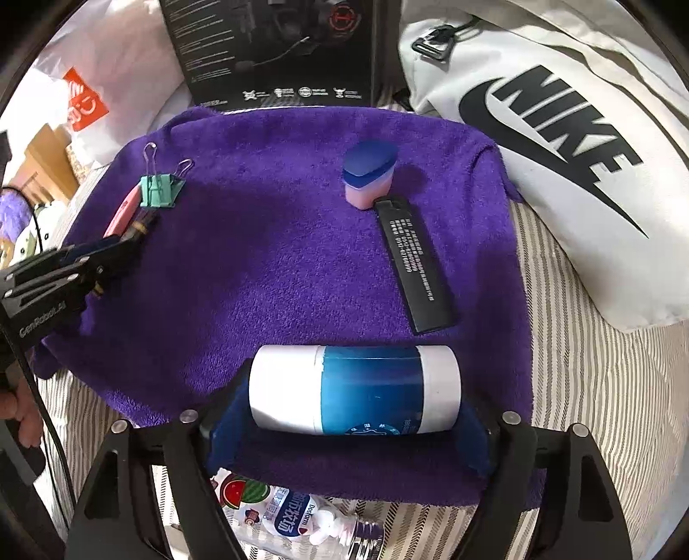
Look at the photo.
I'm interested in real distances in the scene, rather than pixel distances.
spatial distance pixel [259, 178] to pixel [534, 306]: 20.0 cm.
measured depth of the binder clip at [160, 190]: 15.6 cm.
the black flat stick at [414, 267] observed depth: 12.6 cm.
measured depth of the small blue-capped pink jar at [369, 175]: 12.6 cm.
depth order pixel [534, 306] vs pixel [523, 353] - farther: Pixel [534, 306].
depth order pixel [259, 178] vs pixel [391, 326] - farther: Pixel [259, 178].
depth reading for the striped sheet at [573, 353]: 12.0 cm.
